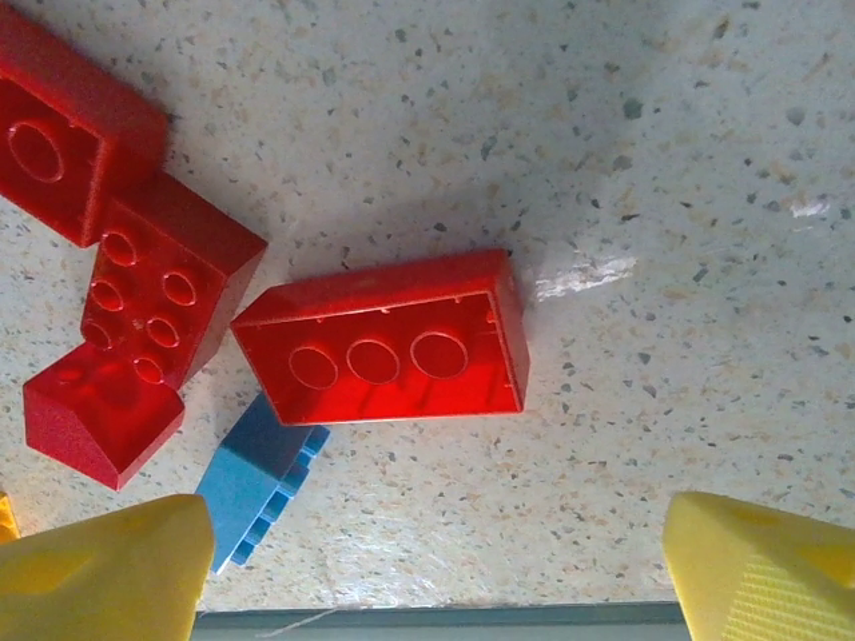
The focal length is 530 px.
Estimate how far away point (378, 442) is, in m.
0.17
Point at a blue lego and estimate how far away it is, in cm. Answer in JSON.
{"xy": [257, 470], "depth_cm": 13.7}
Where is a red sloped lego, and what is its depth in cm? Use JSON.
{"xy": [417, 339], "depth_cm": 11.3}
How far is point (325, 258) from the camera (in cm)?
13.4
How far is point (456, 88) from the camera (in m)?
0.10
